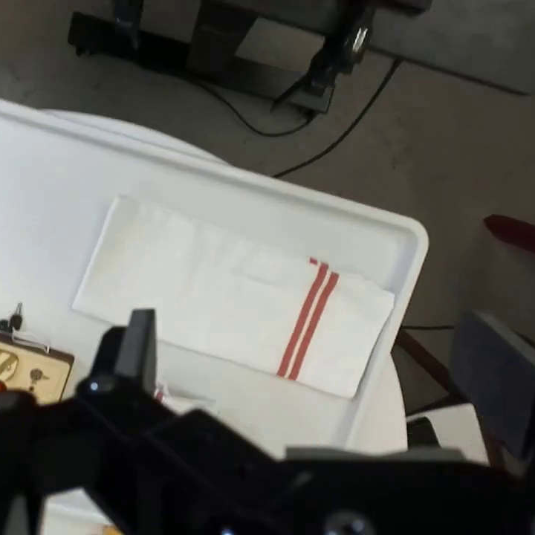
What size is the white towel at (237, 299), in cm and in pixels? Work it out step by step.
Actual size ≈ 34.4 cm
Endpoints: (95, 251), (373, 345)
Size in pixels = √((373 - 95)² + (345 - 251)²) = 293 px
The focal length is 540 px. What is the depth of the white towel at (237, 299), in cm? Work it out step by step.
Distance = focal length × actual size / size in pixels = 540 × 34.4 / 293 = 63.4 cm
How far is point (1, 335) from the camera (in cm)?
62.7
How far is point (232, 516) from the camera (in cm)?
7.9
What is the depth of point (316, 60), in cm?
56.1
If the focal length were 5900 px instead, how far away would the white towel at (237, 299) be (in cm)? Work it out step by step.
Distance = focal length × actual size / size in pixels = 5900 × 34.4 / 293 = 692.7 cm
